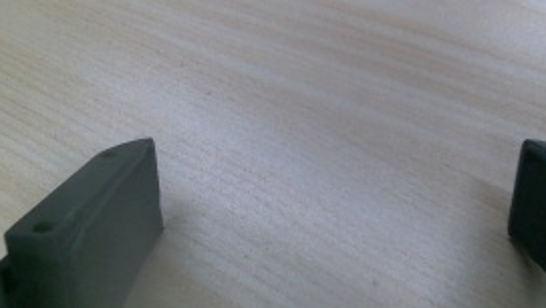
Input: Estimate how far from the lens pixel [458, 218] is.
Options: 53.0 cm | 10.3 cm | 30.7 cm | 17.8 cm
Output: 10.3 cm
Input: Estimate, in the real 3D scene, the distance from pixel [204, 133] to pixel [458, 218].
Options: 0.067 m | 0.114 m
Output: 0.067 m
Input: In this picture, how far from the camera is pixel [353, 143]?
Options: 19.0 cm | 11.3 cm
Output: 11.3 cm
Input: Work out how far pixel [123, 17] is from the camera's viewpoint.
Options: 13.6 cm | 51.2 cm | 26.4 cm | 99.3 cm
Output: 13.6 cm
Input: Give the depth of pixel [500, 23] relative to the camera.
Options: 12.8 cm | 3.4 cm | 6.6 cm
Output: 12.8 cm
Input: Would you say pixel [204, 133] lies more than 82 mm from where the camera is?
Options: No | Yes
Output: Yes
